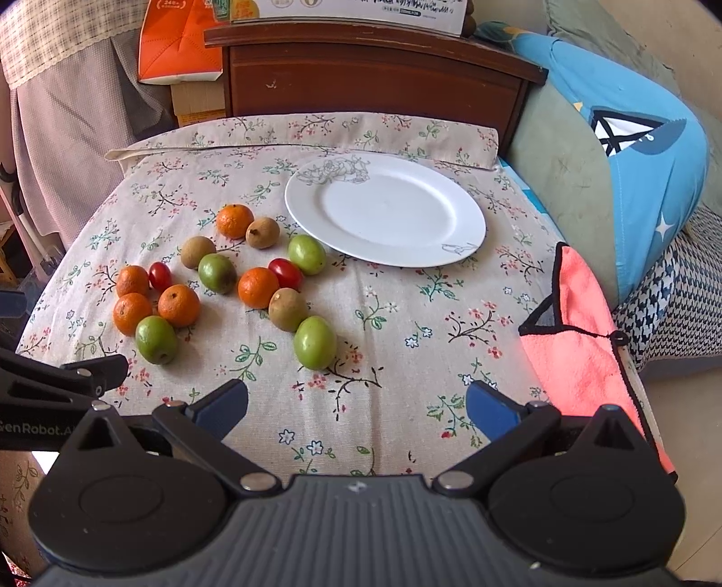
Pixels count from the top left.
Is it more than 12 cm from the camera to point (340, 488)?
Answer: no
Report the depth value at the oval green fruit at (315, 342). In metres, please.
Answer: Roughly 0.202 m from the viewpoint.
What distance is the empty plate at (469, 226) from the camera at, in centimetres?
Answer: 32.0 cm or so.
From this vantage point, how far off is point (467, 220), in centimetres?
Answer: Somewhere near 32.8 cm.
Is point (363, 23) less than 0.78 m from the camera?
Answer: yes
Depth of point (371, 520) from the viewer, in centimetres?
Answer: Depth: 4.7 cm.
